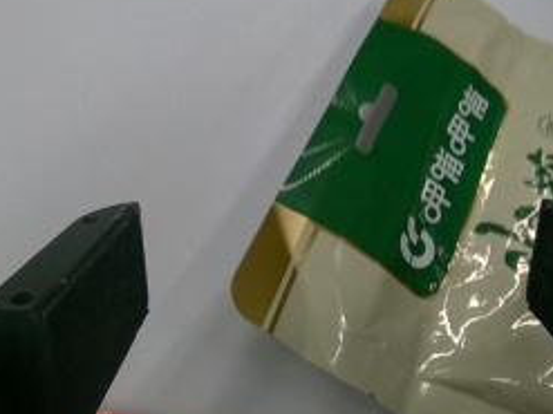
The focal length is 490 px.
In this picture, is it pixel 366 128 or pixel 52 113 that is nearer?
pixel 366 128

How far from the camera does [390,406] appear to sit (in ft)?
0.355

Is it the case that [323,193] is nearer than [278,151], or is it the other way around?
[323,193]

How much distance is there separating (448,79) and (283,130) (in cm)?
5.3

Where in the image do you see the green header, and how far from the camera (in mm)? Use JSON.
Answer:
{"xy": [397, 171], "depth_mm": 127}

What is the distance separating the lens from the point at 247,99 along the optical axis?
16.3 centimetres

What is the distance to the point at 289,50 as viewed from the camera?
0.559ft

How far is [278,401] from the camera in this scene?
122mm

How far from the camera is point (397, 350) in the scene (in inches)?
4.45

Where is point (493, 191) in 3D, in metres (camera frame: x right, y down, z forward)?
(0.061, -0.004, 0.134)

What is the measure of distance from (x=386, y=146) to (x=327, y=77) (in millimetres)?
47

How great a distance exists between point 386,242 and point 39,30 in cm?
16.0

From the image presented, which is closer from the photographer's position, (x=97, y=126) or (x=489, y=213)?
(x=489, y=213)

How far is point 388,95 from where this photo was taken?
5.23 inches

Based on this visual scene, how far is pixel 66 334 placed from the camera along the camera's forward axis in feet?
0.216

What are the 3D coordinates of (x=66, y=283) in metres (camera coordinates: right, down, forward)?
(-0.029, 0.010, 0.067)

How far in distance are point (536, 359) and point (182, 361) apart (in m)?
0.086

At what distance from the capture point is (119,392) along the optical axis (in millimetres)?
127
